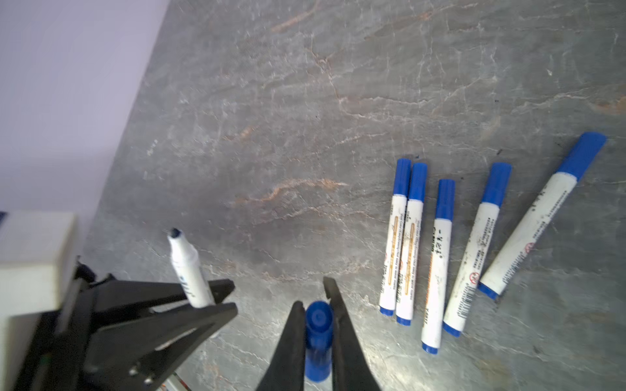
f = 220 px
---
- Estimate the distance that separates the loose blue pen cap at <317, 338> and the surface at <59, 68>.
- Just about 0.713 m.
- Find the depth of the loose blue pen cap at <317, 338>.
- Roughly 0.075 m.
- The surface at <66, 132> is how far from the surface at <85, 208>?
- About 0.163 m.
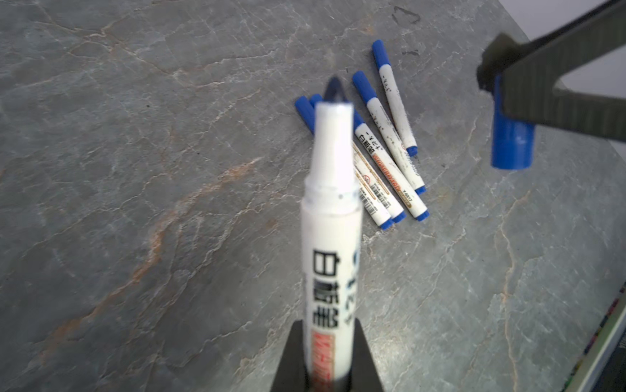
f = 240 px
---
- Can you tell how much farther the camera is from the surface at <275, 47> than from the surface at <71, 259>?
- 0.097 m, approximately.
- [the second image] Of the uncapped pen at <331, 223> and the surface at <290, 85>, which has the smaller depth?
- The uncapped pen at <331, 223> is the nearer one.
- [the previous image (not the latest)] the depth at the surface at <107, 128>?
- 0.525 m.
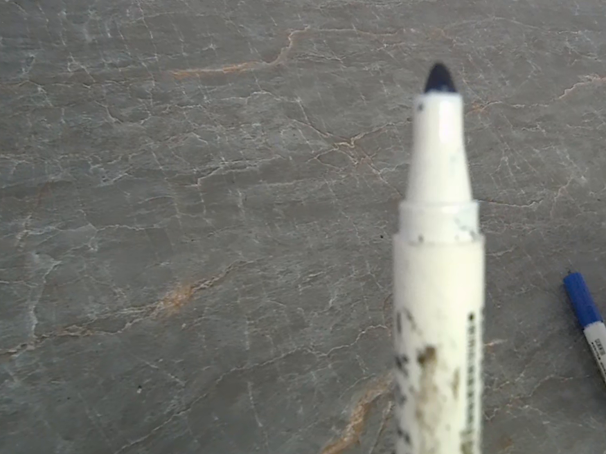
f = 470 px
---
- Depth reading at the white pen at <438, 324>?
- The depth is 0.057 m.
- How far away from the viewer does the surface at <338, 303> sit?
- The camera is 0.275 m from the surface at <338, 303>.
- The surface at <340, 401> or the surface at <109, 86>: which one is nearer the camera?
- The surface at <340, 401> sits closer.
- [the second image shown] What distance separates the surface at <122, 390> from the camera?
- It's 0.146 m away.
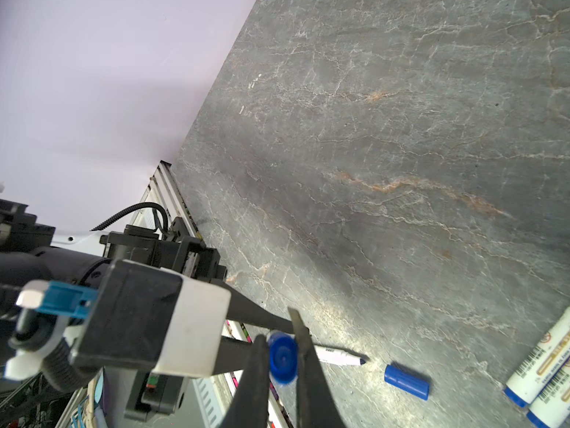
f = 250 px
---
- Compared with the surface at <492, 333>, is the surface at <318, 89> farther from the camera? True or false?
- true
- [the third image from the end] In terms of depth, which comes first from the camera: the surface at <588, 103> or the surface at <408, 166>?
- Closer: the surface at <588, 103>
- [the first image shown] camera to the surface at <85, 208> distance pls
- Roughly 0.521 m from the viewpoint.
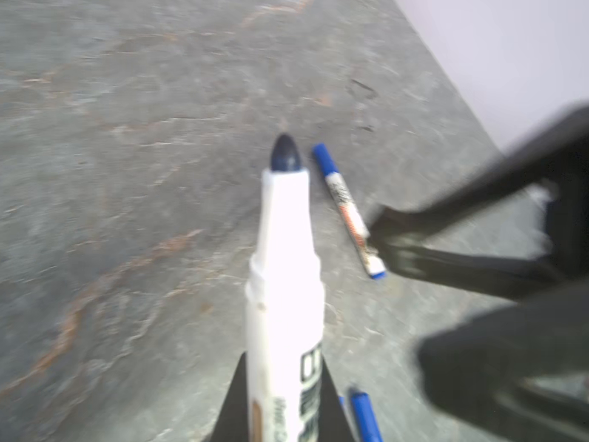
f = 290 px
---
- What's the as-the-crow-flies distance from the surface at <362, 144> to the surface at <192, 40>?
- 0.219 m
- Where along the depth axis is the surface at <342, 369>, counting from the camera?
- The surface at <342, 369> sits about 0.235 m away.
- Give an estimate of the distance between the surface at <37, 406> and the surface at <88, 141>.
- It's about 0.163 m.
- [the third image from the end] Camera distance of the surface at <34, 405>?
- Roughly 0.245 m from the viewpoint.
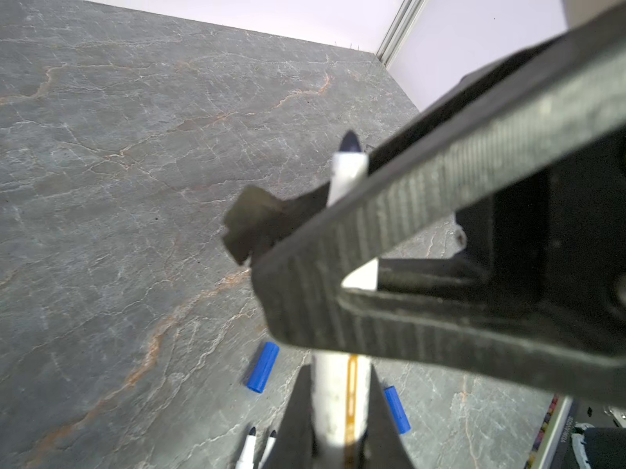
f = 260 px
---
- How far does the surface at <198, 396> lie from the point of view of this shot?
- About 0.203 m.
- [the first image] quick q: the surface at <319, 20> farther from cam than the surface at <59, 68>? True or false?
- false
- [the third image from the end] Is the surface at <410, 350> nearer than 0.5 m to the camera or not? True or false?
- true
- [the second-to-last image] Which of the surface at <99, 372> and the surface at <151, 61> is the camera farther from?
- The surface at <151, 61>, I'd say.
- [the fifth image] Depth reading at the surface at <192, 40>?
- I'd say 0.290 m.
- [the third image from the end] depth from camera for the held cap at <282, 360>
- 0.081 m or so.
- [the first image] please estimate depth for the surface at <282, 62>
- It's about 0.337 m away.
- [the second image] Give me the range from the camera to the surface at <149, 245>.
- It's 0.173 m away.
